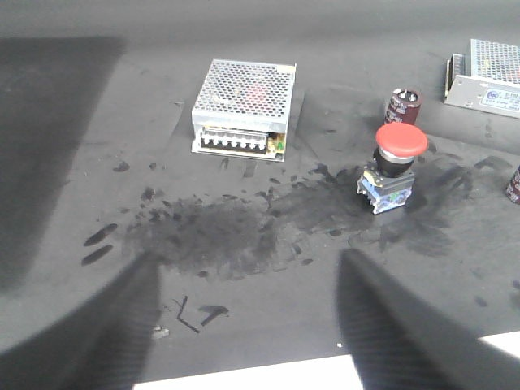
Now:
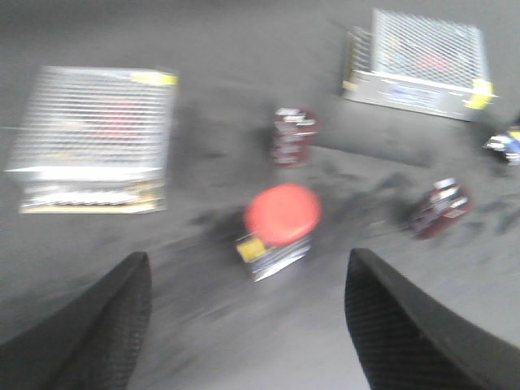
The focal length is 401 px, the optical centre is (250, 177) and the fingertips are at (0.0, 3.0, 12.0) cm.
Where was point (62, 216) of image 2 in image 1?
[220, 157]
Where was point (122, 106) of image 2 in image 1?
[259, 84]
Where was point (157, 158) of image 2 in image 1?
[284, 115]
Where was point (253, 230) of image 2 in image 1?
[380, 147]
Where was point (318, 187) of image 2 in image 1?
[422, 159]
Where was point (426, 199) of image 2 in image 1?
out of view
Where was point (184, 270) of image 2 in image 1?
[308, 200]
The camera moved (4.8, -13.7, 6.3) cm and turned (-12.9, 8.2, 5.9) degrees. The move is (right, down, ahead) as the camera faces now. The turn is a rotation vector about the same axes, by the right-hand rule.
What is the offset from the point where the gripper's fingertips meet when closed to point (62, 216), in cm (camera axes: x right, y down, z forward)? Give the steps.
In image 1: (220, 157)
Lens distortion: small
Corrected for the turn = (220, 157) rotated by (12.9, -8.2, -5.9) degrees = (152, 69)
Shift in y = 69 − 216 = -147 px
Pixels from centre = 69 − 177 = -108 px
Depth = (focal length × move down − pixels from centre × move ahead) ÷ shift = (401 × (-13.7) − (-108) × 6.3) ÷ (-147) = (-5493.7 − (-680.4)) ÷ (-147) = -4813.3 ÷ (-147) = 32.7 cm
Right of the camera = (x − centre x) × depth ÷ focal length = (62 − 250) × 32.7 ÷ 401 = -15.3 cm
Down from the camera = (y − centre y) × depth ÷ focal length = (216 − 177) × 32.7 ÷ 401 = 3.2 cm
Offset = (right, down, depth) − fingertips = (-15.3, 3.2, 32.7) − (0.0, 3.0, 12.0) = (-15.3, 0.2, 20.7) cm
Would the fingertips close on that exact spot? no
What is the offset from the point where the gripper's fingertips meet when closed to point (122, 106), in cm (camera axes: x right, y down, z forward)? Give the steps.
In image 1: (259, 84)
Lens distortion: small
Corrected for the turn = (259, 84) rotated by (12.9, -8.2, -5.9) degrees = (184, -17)
Shift in y = -17 − 106 = -123 px
Pixels from centre = -17 − 177 = -194 px
Depth = (focal length × move down − pixels from centre × move ahead) ÷ shift = (401 × (-13.7) − (-194) × 6.3) ÷ (-123) = (-5493.7 − (-1222.2)) ÷ (-123) = -4271.5 ÷ (-123) = 34.7 cm
Right of the camera = (x − centre x) × depth ÷ focal length = (122 − 250) × 34.7 ÷ 401 = -11.1 cm
Down from the camera = (y − centre y) × depth ÷ focal length = (106 − 177) × 34.7 ÷ 401 = -6.1 cm
Offset = (right, down, depth) − fingertips = (-11.1, -6.1, 34.7) − (0.0, 3.0, 12.0) = (-11.1, -9.1, 22.7) cm
Would the fingertips close on that exact spot? no
